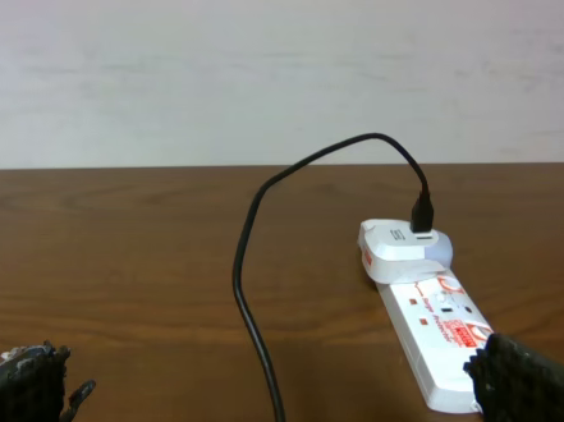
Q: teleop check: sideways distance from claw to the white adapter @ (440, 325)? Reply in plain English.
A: The lateral move that lines the hand up with the white adapter @ (440, 325) is 132 millimetres to the right.
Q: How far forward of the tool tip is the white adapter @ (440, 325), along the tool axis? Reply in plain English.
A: Only counting the approach direction, the white adapter @ (440, 325) is forward of the fingertip plane by 177 millimetres.
